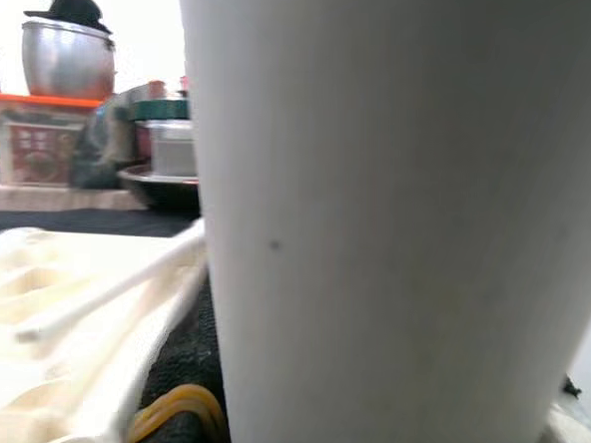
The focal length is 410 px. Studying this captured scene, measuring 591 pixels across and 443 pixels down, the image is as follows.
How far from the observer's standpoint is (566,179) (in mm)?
43

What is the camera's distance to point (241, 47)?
0.147 feet

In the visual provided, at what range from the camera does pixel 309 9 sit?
0.129 ft

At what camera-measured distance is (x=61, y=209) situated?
3.639 ft

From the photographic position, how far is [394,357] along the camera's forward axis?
0.052m

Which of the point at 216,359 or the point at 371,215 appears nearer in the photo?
the point at 371,215

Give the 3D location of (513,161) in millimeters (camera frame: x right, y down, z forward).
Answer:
(22, -6, 41)

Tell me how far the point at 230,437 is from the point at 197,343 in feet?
0.055

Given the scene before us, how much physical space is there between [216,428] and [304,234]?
3.9cm

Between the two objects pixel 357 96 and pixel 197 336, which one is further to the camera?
pixel 197 336

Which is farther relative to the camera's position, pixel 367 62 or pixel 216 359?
pixel 216 359

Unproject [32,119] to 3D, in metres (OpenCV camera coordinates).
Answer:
(-0.705, -0.274, 1.057)

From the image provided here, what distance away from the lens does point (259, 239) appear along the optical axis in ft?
0.172

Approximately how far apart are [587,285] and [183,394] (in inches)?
2.38

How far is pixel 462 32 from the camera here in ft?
0.119

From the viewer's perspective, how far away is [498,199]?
0.043m

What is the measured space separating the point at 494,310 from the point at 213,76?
0.045m
